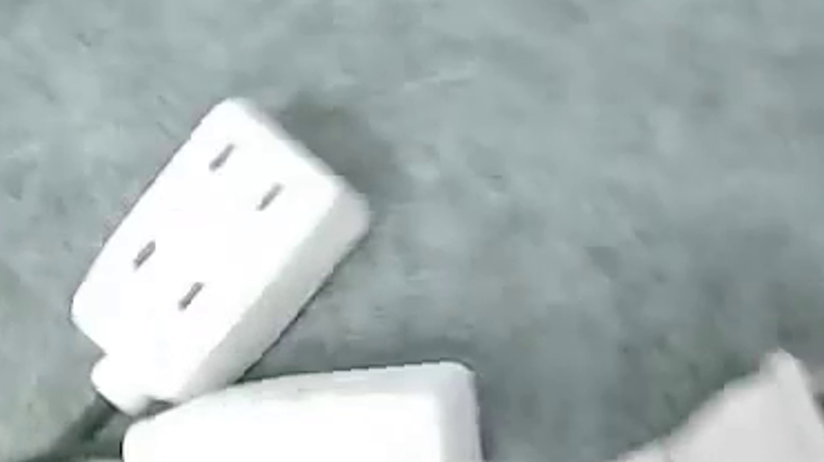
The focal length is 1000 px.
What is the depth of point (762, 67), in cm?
18.3
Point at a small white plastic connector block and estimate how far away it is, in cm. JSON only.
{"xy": [256, 458], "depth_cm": 16.7}
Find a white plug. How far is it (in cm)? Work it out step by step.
Position in the image: (245, 221)
Endpoints: (104, 396), (305, 150)
Size in the image = √((305 - 104)² + (396 - 150)²) = 318 px
Physical size ≈ 5.8 cm
Distance = focal length · physical size / size in the image = 1000 · 5.8 / 318 = 18.2 cm
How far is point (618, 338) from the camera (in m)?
0.178
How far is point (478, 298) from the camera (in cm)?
18.4
